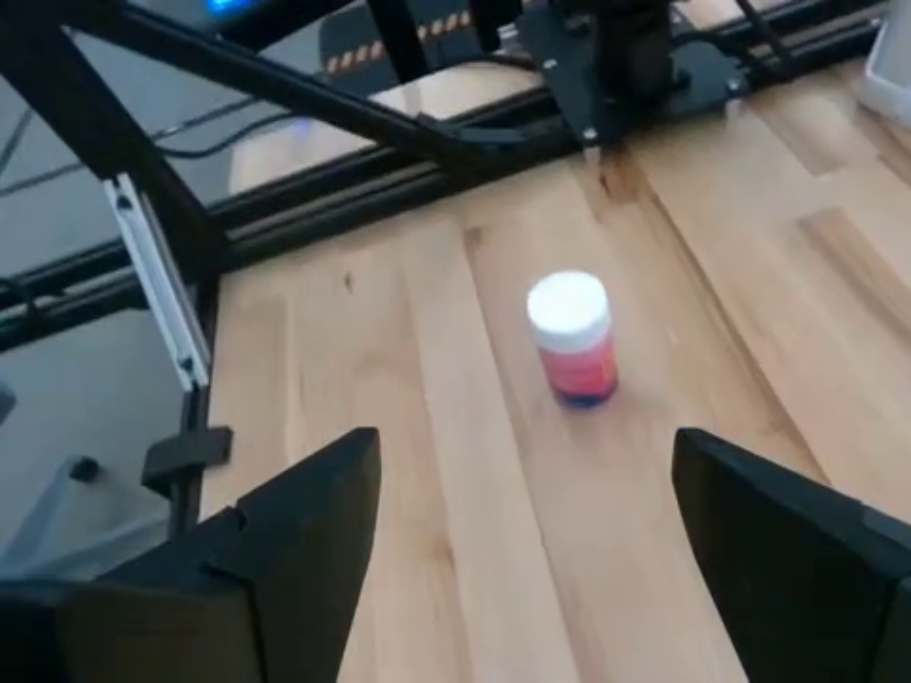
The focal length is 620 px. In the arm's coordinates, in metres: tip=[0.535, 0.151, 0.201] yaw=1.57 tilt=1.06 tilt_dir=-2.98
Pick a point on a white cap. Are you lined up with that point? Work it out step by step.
White cap: at (566, 300)
Going straight down, the gripper lands at: (633, 678)
Offset right in the picture ≈ -0.001 m
Offset up in the picture ≈ 0.148 m
Picture right, in the arm's axes = (cos(yaw), sin(yaw)) = (cos(1.57), sin(1.57)) = (0.001, 1.000)
Picture up, in the arm's axes = (-sin(yaw), cos(yaw)) = (-1.000, 0.001)
Move = offset right × picture right + offset up × picture up = -0.001 × (0.001, 1.000) + 0.148 × (-1.000, 0.001) = (-0.148, -0.001) m
New position = tip + move = (0.535, 0.151) + (-0.148, -0.001) = (0.387, 0.150) m
Length of the move = √((-0.148)² + (-0.001)²) = 0.148 m
Lined up (within 0.02 m)? 0.148 ≥ 0.02, so no
